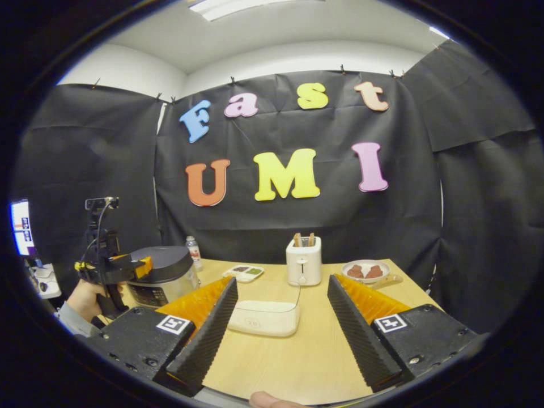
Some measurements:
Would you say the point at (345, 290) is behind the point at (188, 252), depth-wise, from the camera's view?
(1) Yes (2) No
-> (2) No
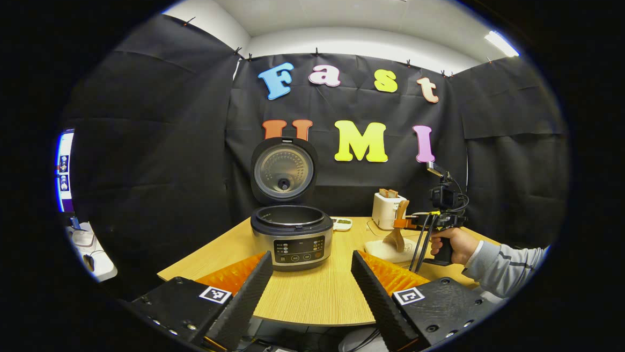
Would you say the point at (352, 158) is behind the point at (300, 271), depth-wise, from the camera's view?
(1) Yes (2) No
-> (1) Yes
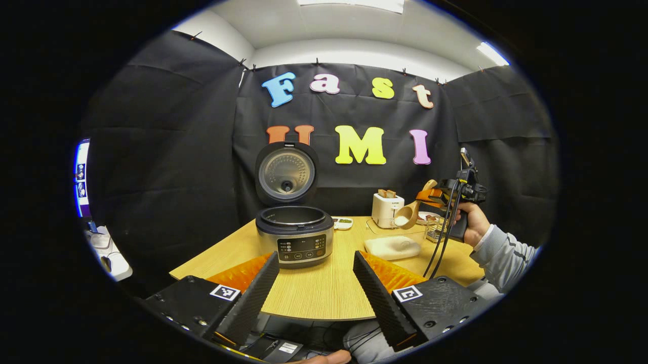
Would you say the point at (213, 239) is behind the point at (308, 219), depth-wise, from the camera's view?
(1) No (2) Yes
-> (2) Yes
